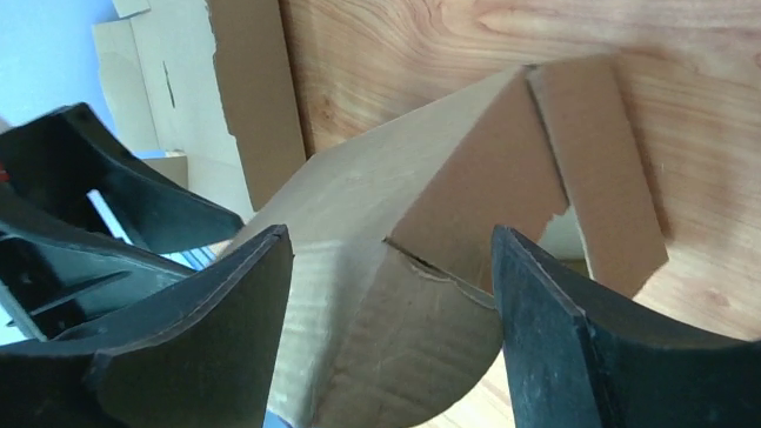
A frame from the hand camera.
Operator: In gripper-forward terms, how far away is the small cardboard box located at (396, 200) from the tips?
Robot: 9 millimeters.
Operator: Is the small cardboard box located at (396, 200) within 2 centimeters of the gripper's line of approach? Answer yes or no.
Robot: Yes.
